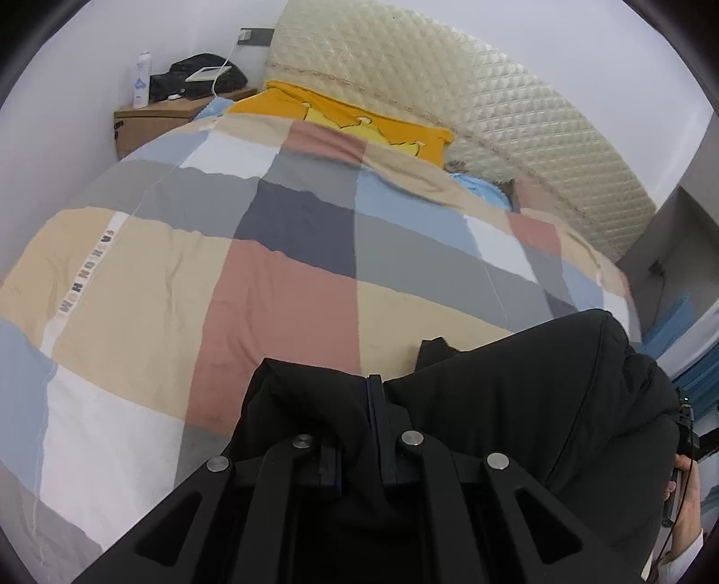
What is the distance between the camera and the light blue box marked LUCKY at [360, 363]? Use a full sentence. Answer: I can't see the light blue box marked LUCKY here.
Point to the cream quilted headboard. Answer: [472, 99]
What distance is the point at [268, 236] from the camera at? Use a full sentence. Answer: The depth of the point at [268, 236] is 35.5 cm.
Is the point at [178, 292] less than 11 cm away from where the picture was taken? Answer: no
